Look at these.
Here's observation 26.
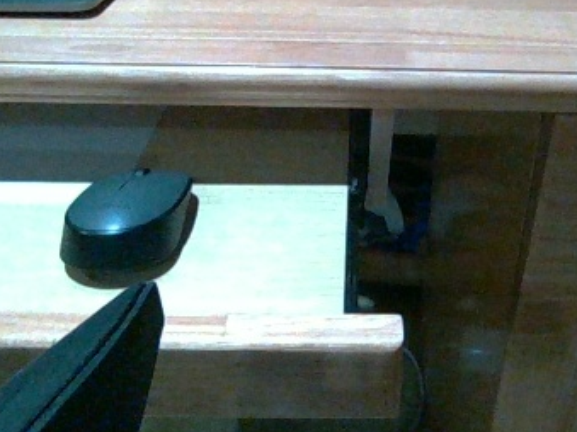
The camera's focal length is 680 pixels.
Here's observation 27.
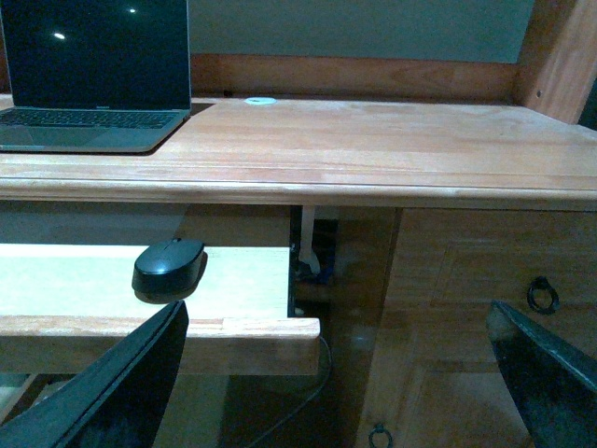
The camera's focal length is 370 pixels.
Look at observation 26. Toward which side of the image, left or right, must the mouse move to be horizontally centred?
right
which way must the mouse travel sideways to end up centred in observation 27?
right
